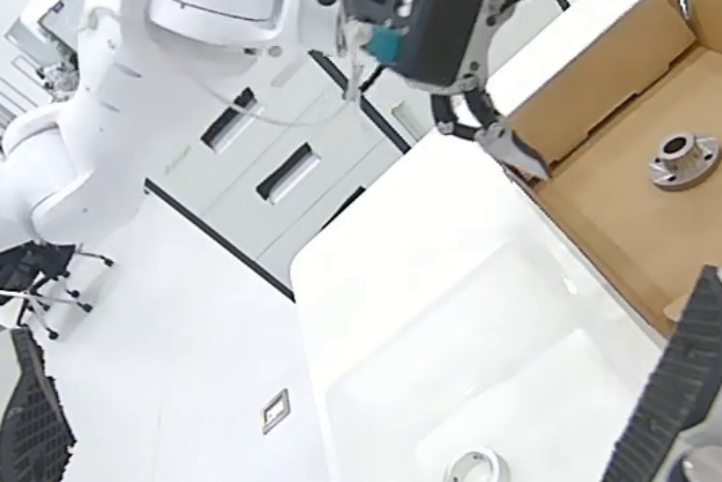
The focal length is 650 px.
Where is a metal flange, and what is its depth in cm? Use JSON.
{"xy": [684, 155], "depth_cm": 49.6}
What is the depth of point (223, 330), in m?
2.774
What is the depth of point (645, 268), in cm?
47.8
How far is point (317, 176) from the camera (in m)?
1.145
